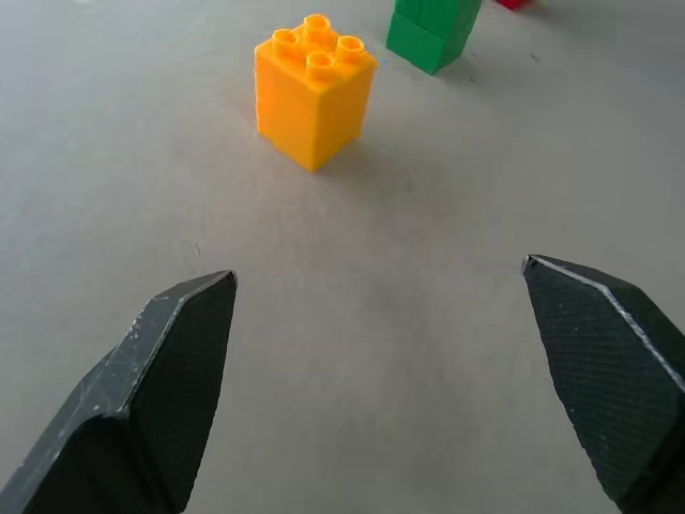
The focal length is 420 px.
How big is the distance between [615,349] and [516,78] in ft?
0.668

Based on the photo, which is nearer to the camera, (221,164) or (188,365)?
(188,365)

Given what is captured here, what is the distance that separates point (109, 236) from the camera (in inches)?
5.83

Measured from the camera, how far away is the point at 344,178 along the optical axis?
6.94 inches

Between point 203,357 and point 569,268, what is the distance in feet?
0.246

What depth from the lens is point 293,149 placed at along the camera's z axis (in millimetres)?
176

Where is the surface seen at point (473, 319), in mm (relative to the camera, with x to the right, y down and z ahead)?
(46, 21, 148)

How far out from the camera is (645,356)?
6.3cm

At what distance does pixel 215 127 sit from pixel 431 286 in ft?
0.372

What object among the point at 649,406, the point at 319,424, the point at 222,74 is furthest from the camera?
the point at 222,74

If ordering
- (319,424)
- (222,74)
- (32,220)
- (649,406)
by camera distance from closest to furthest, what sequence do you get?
(649,406)
(319,424)
(32,220)
(222,74)

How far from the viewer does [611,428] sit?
0.068 meters

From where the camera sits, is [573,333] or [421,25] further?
[421,25]

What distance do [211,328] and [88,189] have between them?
11.0 centimetres

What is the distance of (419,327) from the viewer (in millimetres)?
144

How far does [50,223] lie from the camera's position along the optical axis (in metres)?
0.148

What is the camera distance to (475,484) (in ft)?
0.380

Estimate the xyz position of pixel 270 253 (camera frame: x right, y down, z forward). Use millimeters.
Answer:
(-26, -2, 153)

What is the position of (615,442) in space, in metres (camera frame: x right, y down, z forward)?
(0.044, 0.030, 0.067)

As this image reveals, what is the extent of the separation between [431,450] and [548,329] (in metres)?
0.053

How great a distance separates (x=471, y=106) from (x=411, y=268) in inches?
4.09

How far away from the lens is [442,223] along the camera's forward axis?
0.559 ft

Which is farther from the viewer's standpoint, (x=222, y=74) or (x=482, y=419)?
(x=222, y=74)
